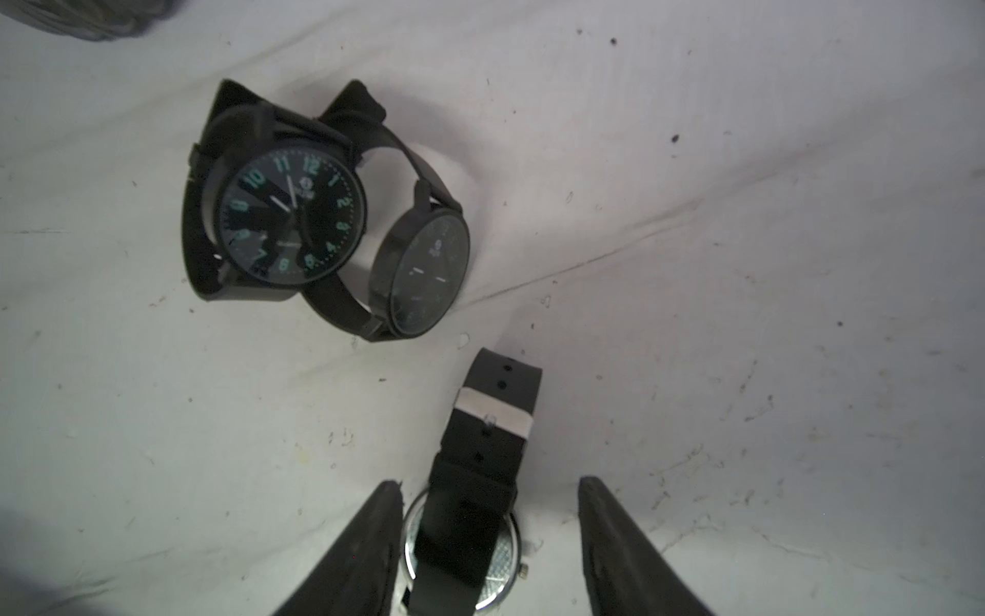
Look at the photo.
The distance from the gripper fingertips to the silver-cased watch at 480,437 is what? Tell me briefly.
0.7 in in a straight line.
